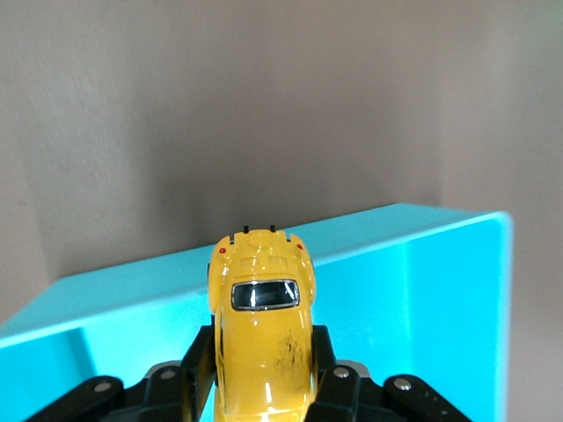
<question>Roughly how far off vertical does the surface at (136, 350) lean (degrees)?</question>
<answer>88 degrees</answer>
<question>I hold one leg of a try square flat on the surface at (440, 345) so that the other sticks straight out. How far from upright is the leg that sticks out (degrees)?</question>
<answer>82 degrees</answer>
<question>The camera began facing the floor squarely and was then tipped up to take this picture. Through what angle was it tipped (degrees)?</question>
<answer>22 degrees</answer>
